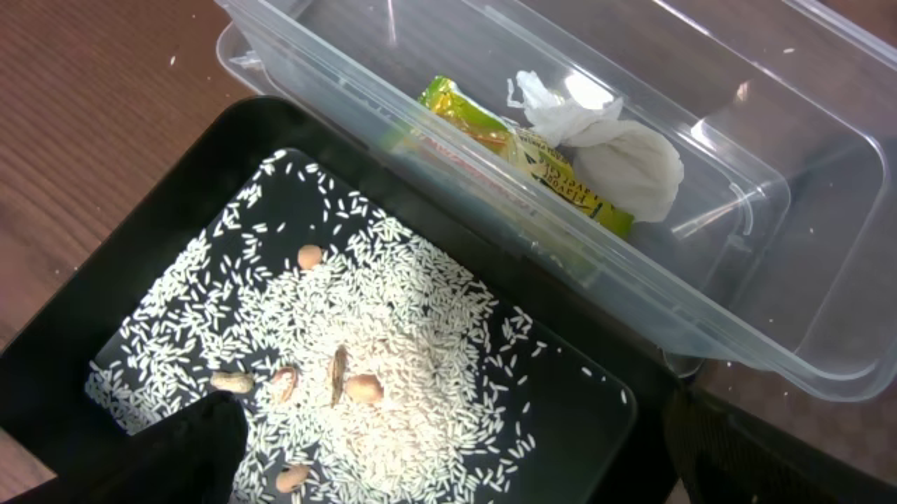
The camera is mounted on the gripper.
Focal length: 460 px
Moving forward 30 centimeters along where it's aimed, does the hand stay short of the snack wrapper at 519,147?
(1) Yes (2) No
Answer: (2) No
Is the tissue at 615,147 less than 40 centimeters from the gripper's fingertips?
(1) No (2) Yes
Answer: (2) Yes
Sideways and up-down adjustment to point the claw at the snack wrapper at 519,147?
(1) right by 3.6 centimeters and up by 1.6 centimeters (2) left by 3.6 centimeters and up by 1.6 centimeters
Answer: (1) right by 3.6 centimeters and up by 1.6 centimeters
